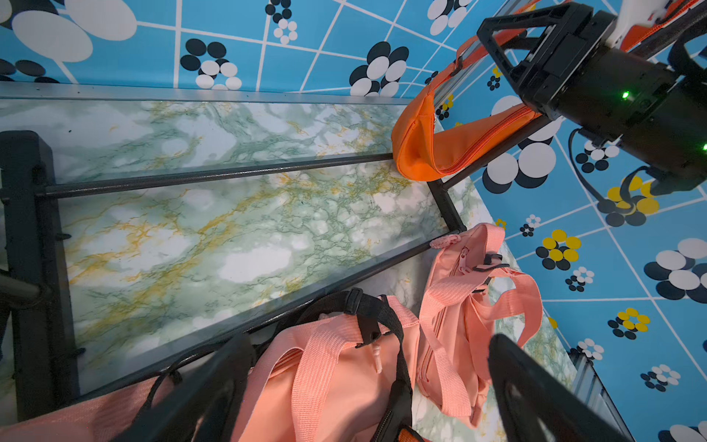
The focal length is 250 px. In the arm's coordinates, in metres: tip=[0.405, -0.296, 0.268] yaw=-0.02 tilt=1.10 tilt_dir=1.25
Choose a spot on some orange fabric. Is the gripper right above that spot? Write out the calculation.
Orange fabric: pixel (425, 163)
Where the gripper would land: (264, 360)
Error right in the image ~ 0.200 m
Error up in the image ~ 0.279 m
Image right, in the arm's axes = (cos(yaw), sin(yaw)) = (cos(-0.02), sin(-0.02)) = (1.000, -0.020)
Image up, in the arm's axes = (-sin(yaw), cos(yaw)) = (0.020, 1.000)
Move = error right * image right + error up * image up = 0.200 * (1.000, -0.020) + 0.279 * (0.020, 1.000) = (0.206, 0.275) m
New position = tip + move = (0.405, -0.296) + (0.206, 0.275) = (0.611, -0.021) m
Length of the move = sqrt(0.206**2 + 0.275**2) = 0.344 m
Lined up (within 0.02 m)? 0.344 >= 0.02, so no
